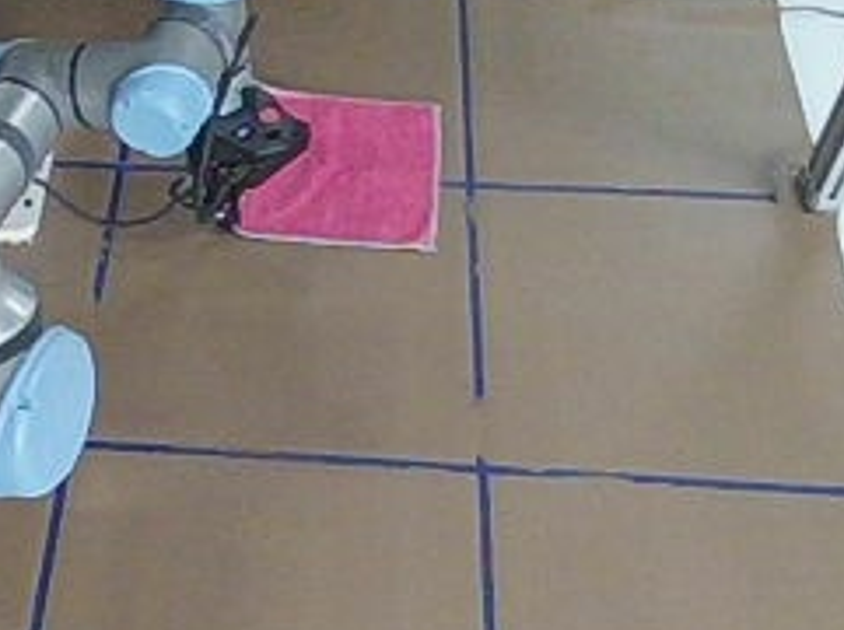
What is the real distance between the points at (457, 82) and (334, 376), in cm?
49.0
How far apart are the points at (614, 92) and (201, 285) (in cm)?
59.2
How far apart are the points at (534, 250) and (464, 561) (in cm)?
41.3
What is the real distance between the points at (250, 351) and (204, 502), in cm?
19.0
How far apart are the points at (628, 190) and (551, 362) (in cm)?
28.2
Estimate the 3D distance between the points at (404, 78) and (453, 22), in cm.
12.8
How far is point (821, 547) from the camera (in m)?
1.184
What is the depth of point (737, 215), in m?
1.438
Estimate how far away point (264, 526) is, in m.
1.195
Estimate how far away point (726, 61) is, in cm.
158.6
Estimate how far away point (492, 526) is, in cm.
119.4
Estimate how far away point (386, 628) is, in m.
1.134
